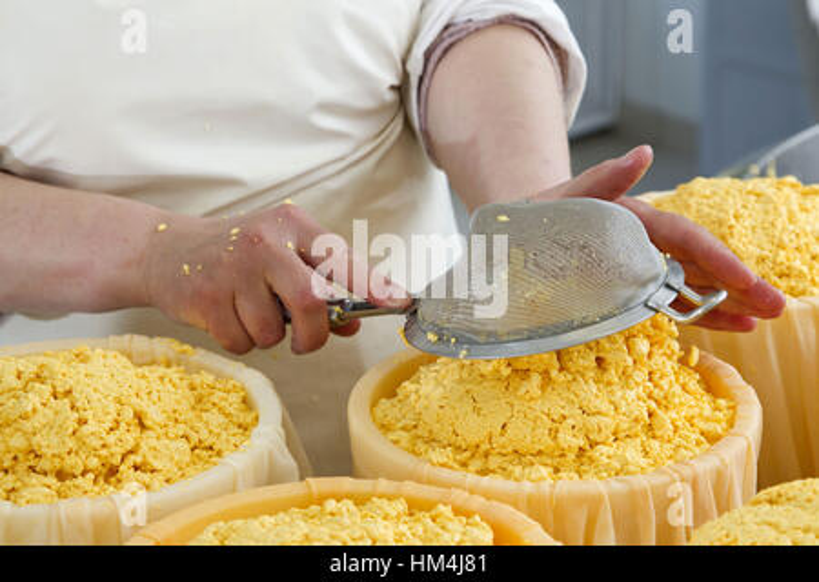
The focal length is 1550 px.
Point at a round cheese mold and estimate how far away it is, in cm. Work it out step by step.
Pixel: (348, 519)
Endpoints: (133, 541), (530, 519)
Span in pixels = √((530 - 133)² + (541 - 519)²) = 398 px
Actual span ≈ 23.2 cm
Depth = focal length · actual span / span in pixels = 1550 · 23.2 / 398 = 90.4 cm
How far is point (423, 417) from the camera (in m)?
1.03
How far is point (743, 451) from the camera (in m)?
0.99
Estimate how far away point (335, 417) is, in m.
1.24
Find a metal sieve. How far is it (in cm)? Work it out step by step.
Pixel: (545, 282)
Endpoints: (333, 319), (727, 293)
Span in pixels = √((727 - 333)² + (319 - 293)²) = 395 px
Actual span ≈ 25.9 cm
Depth = focal length · actual span / span in pixels = 1550 · 25.9 / 395 = 101.6 cm
